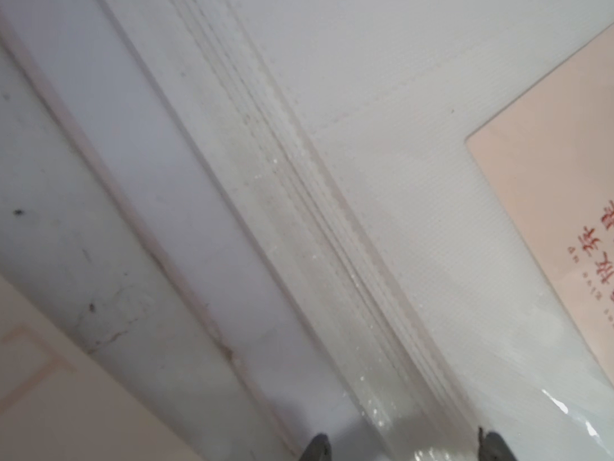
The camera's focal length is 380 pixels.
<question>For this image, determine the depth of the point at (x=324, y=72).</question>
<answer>9.5cm</answer>
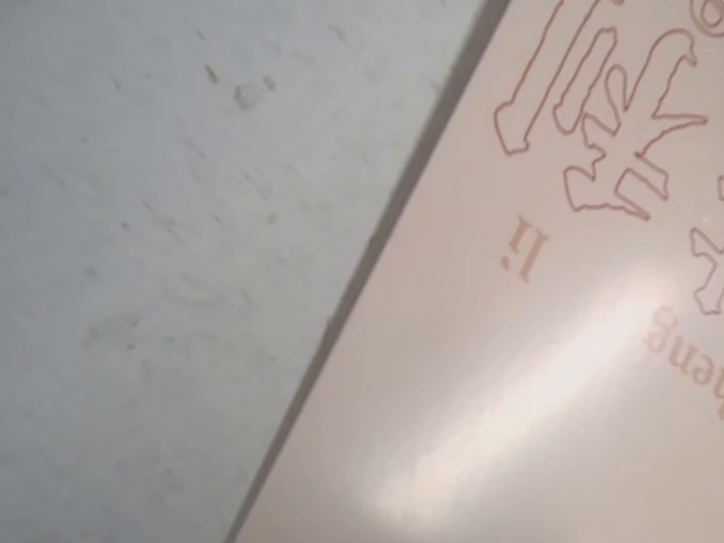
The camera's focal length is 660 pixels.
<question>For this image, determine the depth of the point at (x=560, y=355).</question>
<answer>10.7cm</answer>
